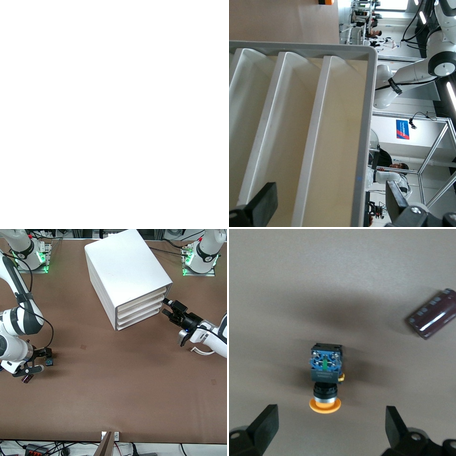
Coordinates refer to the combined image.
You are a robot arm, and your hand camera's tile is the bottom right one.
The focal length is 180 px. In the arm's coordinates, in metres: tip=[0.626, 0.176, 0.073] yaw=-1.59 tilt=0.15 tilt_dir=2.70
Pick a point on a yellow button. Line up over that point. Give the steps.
Yellow button: at (325, 376)
Spot straight below the gripper: (338, 384)
Error right in the image ≈ -0.014 m
Error up in the image ≈ 0.011 m
Image right, in the arm's axes = (cos(yaw), sin(yaw)) = (cos(-1.59), sin(-1.59)) = (-0.019, -1.000)
Image up, in the arm's axes = (-sin(yaw), cos(yaw)) = (1.000, -0.019)
Move = error right × image right + error up × image up = -0.014 × (-0.019, -1.000) + 0.011 × (1.000, -0.019) = (0.011, 0.014) m
New position = tip + move = (0.626, 0.176) + (0.011, 0.014) = (0.637, 0.190) m
Length of the move = √(0.011² + 0.014²) = 0.018 m
Lined up to begin with (within 0.02 m)? 0.018 < 0.02, so yes
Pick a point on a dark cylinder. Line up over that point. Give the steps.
Dark cylinder: at (436, 313)
Spot straight below the gripper: (338, 384)
Error right in the image ≈ 0.102 m
Error up in the image ≈ 0.080 m
Image right, in the arm's axes = (cos(yaw), sin(yaw)) = (cos(-1.59), sin(-1.59)) = (-0.019, -1.000)
Image up, in the arm's axes = (-sin(yaw), cos(yaw)) = (1.000, -0.019)
Move = error right × image right + error up × image up = 0.102 × (-0.019, -1.000) + 0.080 × (1.000, -0.019) = (0.078, -0.104) m
New position = tip + move = (0.626, 0.176) + (0.078, -0.104) = (0.704, 0.072) m
Length of the move = √(0.078² + (-0.104)²) = 0.130 m
Lined up to begin with (within 0.02 m)? 0.130 ≥ 0.02, so no
